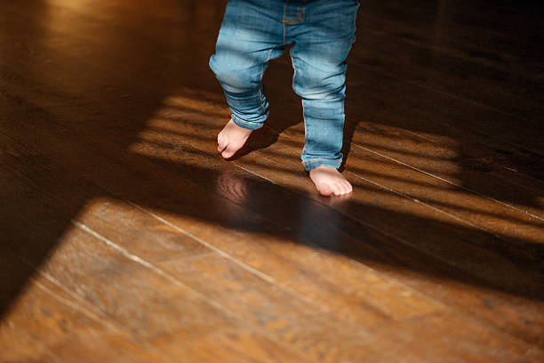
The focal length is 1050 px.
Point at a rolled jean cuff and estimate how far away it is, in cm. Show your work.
Pixel: (322, 164)
Endpoints: (303, 164), (341, 162)
Size in pixels = sqrt((341 - 303)^2 + (164 - 162)^2) = 38 px
Real size: about 7.8 cm
Distance from the camera = focal length * real size / size in pixels = 1050 * 7.8 / 38 = 215.5 cm
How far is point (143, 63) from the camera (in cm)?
274.2
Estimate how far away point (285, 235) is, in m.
1.908
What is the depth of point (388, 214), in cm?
200.9
